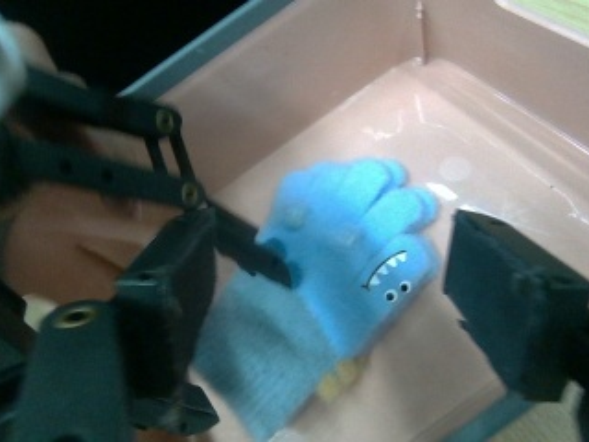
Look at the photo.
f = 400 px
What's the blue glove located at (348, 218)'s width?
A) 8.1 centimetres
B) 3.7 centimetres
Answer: A)
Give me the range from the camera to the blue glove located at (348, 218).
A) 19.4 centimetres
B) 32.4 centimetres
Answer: A)
